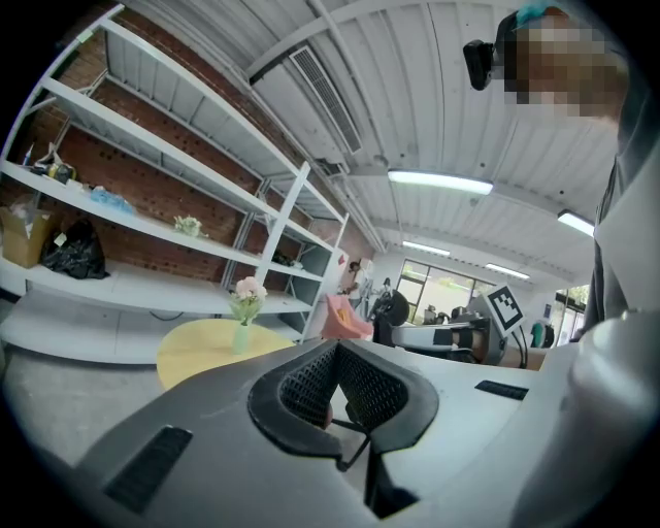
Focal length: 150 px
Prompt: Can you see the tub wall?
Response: No.

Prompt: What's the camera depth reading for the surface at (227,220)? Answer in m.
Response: 1.42 m.

